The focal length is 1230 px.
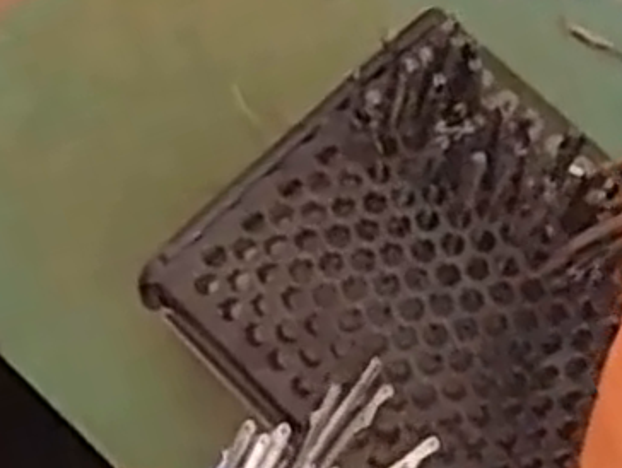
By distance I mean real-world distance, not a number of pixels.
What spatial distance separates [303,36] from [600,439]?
270 mm

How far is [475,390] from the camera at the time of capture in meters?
0.402

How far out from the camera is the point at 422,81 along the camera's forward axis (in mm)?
402

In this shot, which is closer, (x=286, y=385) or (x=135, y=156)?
(x=286, y=385)

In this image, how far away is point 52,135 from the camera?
0.520 m

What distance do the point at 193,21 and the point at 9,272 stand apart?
0.446ft

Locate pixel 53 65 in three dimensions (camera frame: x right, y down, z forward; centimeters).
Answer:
(-11.0, -7.2, 53.0)

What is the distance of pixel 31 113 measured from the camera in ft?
1.713

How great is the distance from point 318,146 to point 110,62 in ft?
0.468

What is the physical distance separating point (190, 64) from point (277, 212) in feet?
0.447

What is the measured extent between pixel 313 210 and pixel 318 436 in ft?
0.257

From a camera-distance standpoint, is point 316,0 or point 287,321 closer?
point 287,321

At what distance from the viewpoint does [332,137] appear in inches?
16.89

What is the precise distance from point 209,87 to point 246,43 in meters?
0.027

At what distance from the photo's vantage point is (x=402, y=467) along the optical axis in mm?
384

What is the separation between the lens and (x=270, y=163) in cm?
42.6

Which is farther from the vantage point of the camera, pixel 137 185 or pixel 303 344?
pixel 137 185

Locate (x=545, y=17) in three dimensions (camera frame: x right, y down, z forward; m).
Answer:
(0.103, -0.095, 0.537)

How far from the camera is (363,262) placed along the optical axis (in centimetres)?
41.5

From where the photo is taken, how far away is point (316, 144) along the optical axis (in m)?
0.429

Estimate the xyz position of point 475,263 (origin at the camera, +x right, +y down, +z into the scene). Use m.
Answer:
(0.056, 0.010, 0.415)
